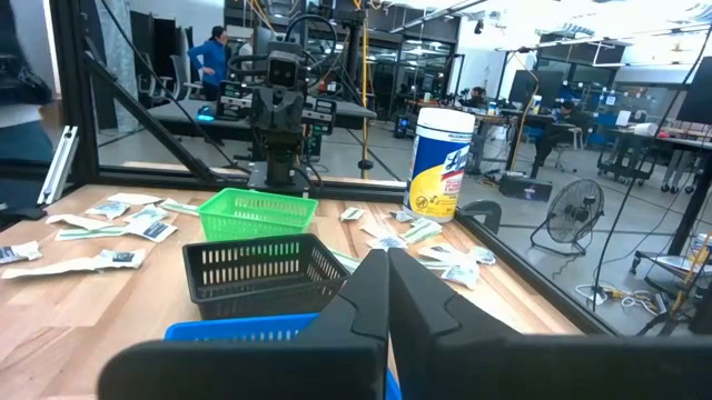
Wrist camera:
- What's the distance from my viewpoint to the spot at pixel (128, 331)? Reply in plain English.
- The distance from the camera to the spot at pixel (128, 331) is 33.5 centimetres.
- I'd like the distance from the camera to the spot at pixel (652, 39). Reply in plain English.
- As far as I can tell, the spot at pixel (652, 39) is 438.6 centimetres from the camera.
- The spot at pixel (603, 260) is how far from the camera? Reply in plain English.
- In this image, the depth of the spot at pixel (603, 260) is roughly 278.2 centimetres.
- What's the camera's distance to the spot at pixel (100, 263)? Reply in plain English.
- The spot at pixel (100, 263) is at a depth of 42.6 centimetres.
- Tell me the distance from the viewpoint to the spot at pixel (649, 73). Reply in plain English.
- The spot at pixel (649, 73) is at a depth of 450.1 centimetres.
